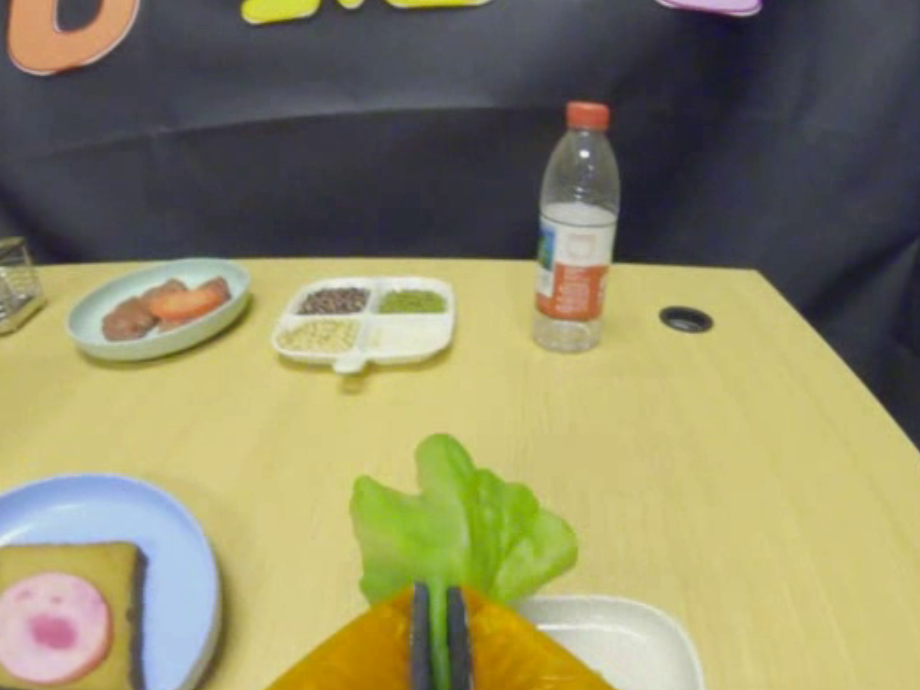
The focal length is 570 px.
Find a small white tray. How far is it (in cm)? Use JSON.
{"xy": [398, 337], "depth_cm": 49.2}
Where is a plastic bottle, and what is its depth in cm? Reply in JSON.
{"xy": [585, 173], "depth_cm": 41.6}
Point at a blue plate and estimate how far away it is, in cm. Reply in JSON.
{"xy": [67, 509], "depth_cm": 27.9}
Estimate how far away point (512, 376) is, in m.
0.463
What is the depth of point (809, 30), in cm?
57.5
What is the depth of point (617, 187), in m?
0.428
